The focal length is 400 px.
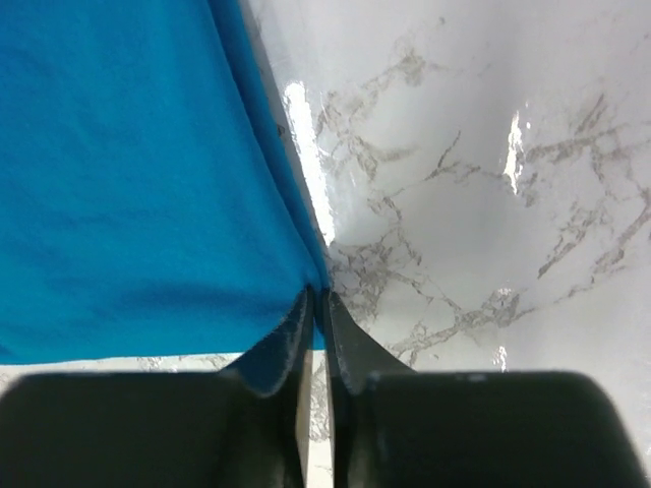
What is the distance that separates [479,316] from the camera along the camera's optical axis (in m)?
0.14

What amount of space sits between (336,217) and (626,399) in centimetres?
11.8

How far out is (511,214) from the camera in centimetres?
11.9

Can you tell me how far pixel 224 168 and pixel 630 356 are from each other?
5.78 inches

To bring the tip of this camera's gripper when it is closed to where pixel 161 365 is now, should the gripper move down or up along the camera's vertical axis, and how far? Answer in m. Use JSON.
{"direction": "down", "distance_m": 0.040}

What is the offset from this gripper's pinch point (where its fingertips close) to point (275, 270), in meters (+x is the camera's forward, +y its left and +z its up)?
(0.000, 0.016, 0.011)

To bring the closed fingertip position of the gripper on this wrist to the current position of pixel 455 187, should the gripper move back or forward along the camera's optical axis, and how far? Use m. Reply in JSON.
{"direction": "back", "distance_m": 0.028}

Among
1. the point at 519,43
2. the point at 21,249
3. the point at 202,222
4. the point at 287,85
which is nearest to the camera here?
the point at 519,43

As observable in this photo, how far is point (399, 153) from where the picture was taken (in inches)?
4.78

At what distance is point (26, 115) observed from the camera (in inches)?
5.55

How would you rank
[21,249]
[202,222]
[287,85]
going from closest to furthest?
[287,85], [202,222], [21,249]

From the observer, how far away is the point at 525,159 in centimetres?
11.1

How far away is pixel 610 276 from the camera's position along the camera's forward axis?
0.12 metres

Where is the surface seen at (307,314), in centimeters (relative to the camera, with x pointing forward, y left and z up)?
(12.1, 0.5, -2.1)

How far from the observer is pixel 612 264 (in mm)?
117

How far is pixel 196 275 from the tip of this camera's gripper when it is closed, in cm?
5.0

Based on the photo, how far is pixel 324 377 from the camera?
7.4 cm

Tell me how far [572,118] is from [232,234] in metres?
0.11

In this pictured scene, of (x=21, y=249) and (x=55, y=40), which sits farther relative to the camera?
(x=21, y=249)

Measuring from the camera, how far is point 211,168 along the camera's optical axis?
13.5cm

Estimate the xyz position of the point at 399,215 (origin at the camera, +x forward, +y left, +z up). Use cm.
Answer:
(13.0, -2.5, 1.0)

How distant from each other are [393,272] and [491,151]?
0.168 ft

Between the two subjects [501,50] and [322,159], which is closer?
[501,50]

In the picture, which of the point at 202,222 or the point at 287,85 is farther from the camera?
the point at 202,222

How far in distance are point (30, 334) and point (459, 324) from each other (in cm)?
20.3

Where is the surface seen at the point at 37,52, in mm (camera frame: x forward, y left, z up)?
(129, 94, 63)

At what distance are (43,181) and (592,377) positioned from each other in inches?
8.45
